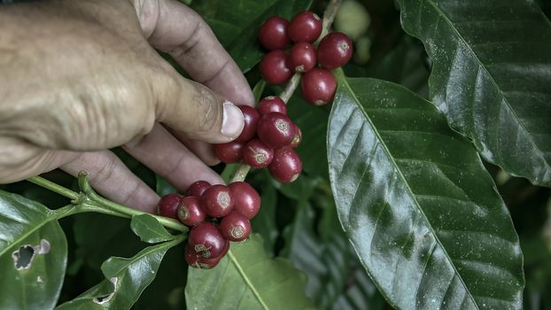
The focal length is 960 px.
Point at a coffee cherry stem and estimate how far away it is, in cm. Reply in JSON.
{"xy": [97, 203], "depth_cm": 36.5}
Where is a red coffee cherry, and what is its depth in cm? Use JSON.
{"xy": [334, 50], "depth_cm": 38.8}
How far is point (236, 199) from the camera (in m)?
0.378
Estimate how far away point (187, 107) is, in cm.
35.6
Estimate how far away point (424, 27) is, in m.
0.383
